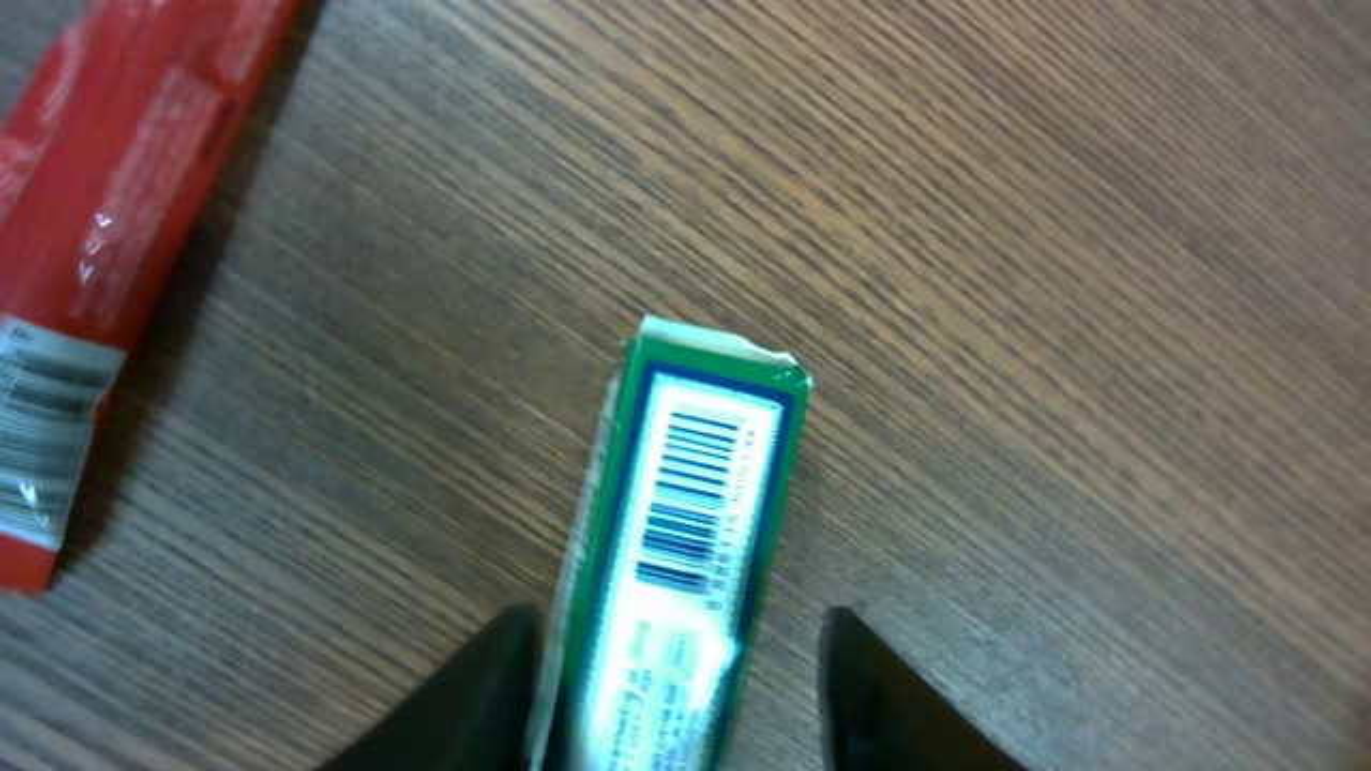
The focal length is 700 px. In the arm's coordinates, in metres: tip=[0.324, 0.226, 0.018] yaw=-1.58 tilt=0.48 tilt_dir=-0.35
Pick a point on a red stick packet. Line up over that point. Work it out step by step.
Red stick packet: pixel (125, 121)
Spot straight below the gripper: (677, 638)
Error right in the picture ≈ -0.081 m
Error up in the picture ≈ 0.074 m
Picture right, in the arm's axes = (cos(yaw), sin(yaw)) = (cos(-1.58), sin(-1.58)) = (-0.009, -1.000)
Picture up, in the arm's axes = (-sin(yaw), cos(yaw)) = (1.000, -0.009)
Move = error right × picture right + error up × picture up = -0.081 × (-0.009, -1.000) + 0.074 × (1.000, -0.009) = (0.075, 0.080) m
Target = tip + move = (0.324, 0.226) + (0.075, 0.080) = (0.399, 0.306) m
Distance to move = √(0.075² + 0.080²) = 0.110 m
Already lined up (within 0.02 m)? 0.110 ≥ 0.02, so no
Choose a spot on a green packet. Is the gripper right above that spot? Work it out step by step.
Green packet: pixel (701, 416)
Spot straight below the gripper: (677, 638)
Error right in the picture ≈ 0.002 m
Error up in the picture ≈ 0.031 m
Picture right, in the arm's axes = (cos(yaw), sin(yaw)) = (cos(-1.58), sin(-1.58)) = (-0.009, -1.000)
Picture up, in the arm's axes = (-sin(yaw), cos(yaw)) = (1.000, -0.009)
Move = error right × picture right + error up × picture up = 0.002 × (-0.009, -1.000) + 0.031 × (1.000, -0.009) = (0.031, -0.002) m
Target = tip + move = (0.324, 0.226) + (0.031, -0.002) = (0.355, 0.224) m
Distance to move = √(0.031² + (-0.002)²) = 0.031 m
Lined up (within 0.02 m)? 0.031 ≥ 0.02, so no
